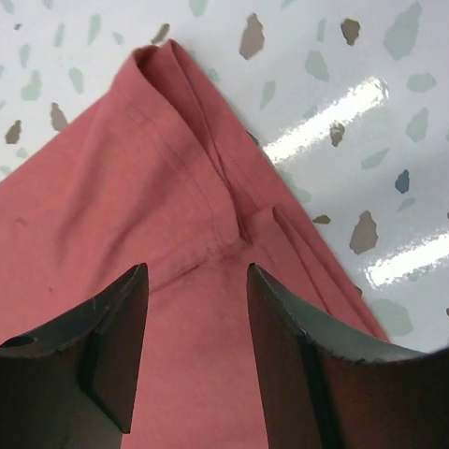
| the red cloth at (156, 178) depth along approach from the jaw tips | 8 centimeters |
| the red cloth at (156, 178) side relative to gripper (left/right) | left |
